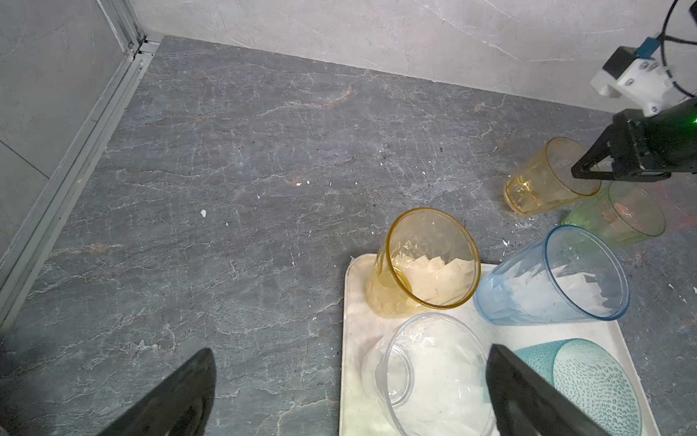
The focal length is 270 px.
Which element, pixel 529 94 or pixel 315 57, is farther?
pixel 529 94

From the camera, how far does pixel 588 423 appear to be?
6.0cm

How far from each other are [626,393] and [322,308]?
29.0cm

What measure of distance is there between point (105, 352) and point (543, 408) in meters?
0.375

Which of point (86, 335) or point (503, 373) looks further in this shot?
point (86, 335)

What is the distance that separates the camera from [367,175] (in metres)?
0.431

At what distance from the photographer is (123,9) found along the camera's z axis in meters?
0.466

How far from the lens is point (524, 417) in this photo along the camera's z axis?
3.00 inches

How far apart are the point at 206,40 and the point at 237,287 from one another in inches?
17.92

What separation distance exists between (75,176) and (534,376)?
513 mm

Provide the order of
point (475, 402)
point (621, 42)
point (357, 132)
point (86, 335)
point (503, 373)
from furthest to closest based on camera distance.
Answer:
point (621, 42) → point (357, 132) → point (86, 335) → point (475, 402) → point (503, 373)

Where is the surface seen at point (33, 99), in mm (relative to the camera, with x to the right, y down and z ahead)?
(-416, -147, 364)

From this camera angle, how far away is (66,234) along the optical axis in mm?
327

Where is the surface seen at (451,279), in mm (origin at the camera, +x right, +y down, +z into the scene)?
(98, 54, 260)

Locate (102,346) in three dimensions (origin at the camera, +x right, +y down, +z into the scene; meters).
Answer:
(-0.251, 0.122, 0.286)

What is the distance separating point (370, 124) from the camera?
0.478 metres

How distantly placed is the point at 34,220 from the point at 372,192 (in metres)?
0.459

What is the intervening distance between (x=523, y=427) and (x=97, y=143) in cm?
53.4

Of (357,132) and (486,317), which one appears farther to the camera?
(357,132)

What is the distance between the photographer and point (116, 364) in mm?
282

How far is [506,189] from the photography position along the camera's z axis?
0.452m

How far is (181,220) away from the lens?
35.5 centimetres

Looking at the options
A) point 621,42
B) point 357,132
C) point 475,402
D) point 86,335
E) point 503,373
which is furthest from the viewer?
point 621,42
